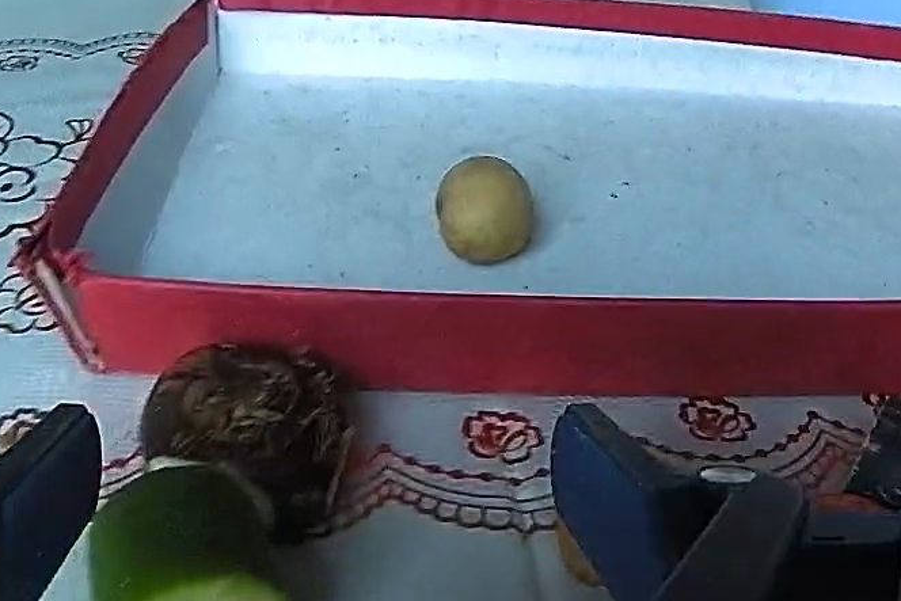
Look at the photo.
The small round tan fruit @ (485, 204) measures 2.7 centimetres across.
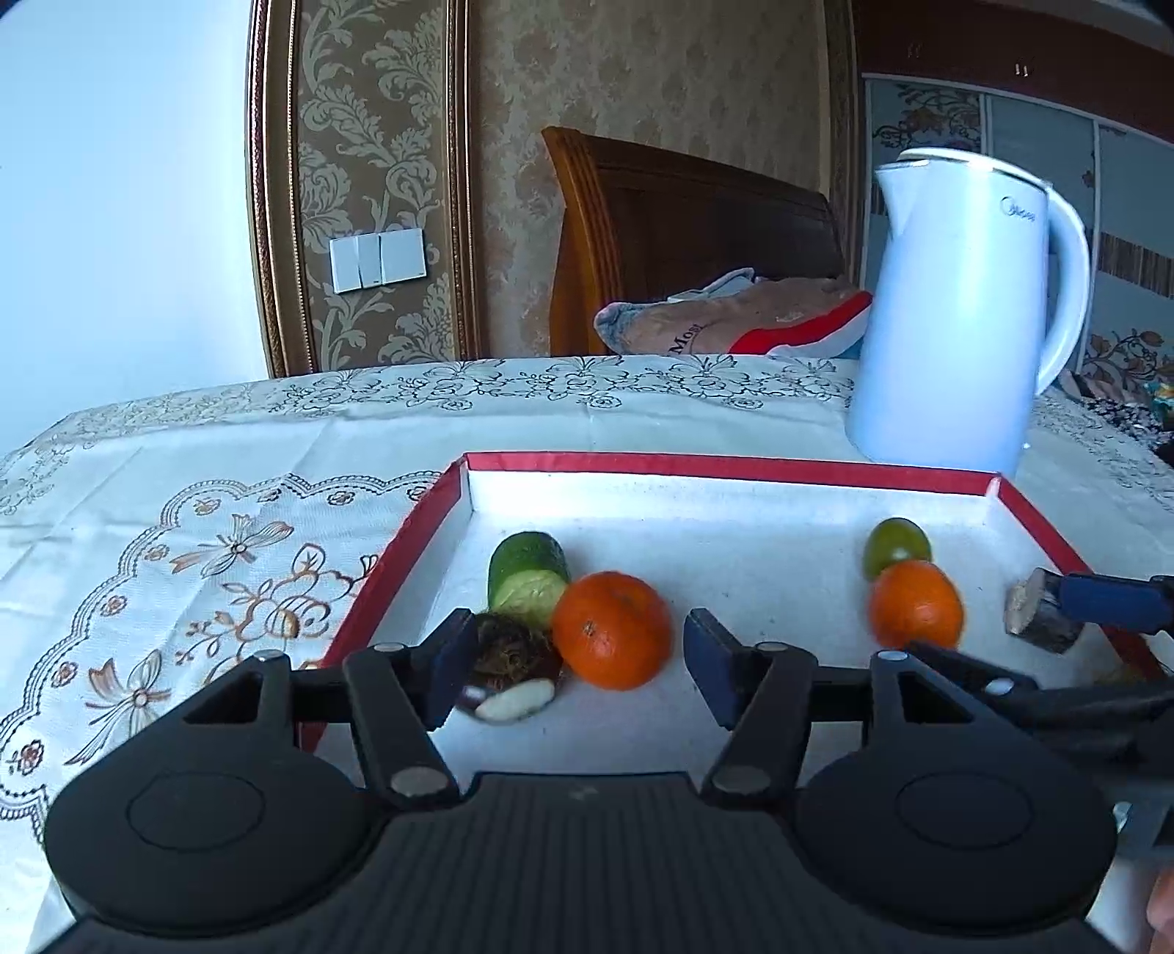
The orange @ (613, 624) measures 4.2 centimetres across.
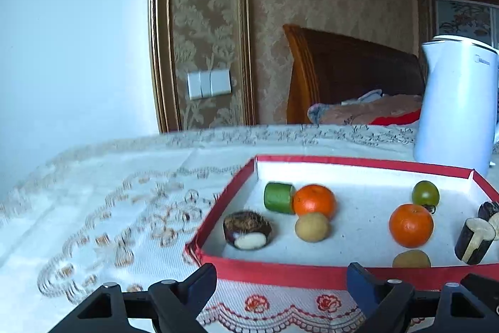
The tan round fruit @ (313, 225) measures 3.2 centimetres across.
